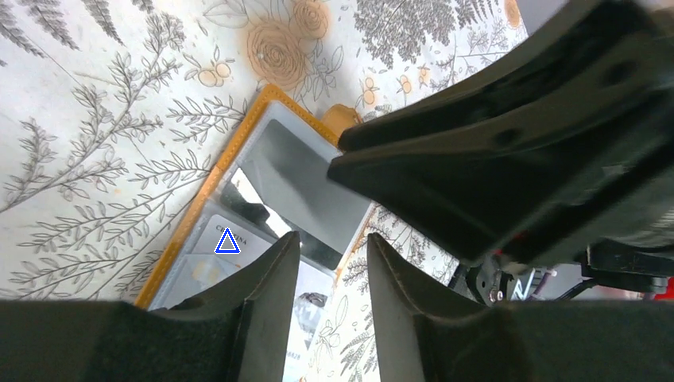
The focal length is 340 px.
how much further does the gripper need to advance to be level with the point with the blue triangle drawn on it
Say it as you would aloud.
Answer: one centimetre
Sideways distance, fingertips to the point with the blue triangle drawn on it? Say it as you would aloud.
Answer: left: five centimetres
